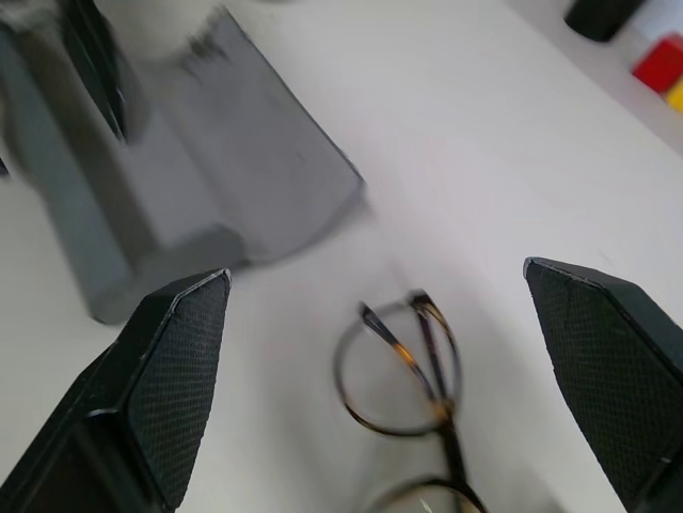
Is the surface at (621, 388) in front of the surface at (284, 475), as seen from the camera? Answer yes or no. yes
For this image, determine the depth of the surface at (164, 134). about 0.218m
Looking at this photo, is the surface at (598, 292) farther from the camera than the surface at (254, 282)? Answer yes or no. no
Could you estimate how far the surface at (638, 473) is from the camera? about 0.064m
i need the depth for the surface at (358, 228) about 0.216m
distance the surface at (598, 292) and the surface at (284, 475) about 0.117m
